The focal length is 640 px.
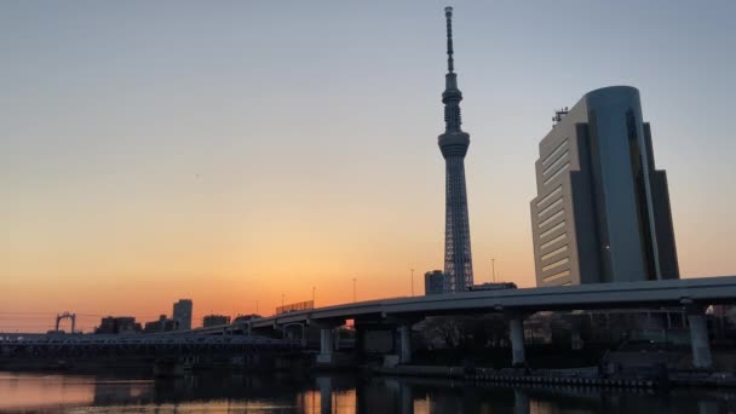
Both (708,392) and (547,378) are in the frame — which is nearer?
(708,392)

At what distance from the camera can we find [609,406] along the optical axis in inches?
1857

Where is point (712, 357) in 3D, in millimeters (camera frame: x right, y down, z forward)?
(39948, 17482, 73938)

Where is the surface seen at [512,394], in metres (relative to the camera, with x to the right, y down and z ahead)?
(13.36, 17.27, 58.88)

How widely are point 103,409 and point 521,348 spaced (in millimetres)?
48188

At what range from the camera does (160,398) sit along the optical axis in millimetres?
63125

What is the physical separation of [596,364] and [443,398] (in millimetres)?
29002

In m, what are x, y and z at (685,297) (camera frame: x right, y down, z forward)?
(32.40, 9.20, 65.00)

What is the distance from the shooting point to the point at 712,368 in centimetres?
6362

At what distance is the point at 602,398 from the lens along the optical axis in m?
52.2

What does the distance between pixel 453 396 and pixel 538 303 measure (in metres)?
21.1

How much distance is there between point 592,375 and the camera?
65.0 meters

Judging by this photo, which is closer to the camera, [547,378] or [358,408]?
[358,408]

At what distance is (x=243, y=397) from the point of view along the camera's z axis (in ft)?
210

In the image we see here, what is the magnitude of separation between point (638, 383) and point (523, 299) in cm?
1887

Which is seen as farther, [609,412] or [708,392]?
[708,392]

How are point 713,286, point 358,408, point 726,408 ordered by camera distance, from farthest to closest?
point 713,286
point 358,408
point 726,408

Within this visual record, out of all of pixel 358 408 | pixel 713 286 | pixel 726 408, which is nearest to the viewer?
pixel 726 408

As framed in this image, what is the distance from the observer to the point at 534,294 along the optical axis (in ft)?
247

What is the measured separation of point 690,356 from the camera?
74.2 meters

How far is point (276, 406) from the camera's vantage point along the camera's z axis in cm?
5450

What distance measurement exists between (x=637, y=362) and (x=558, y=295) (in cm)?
1194

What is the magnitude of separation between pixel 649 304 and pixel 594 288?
6894 mm
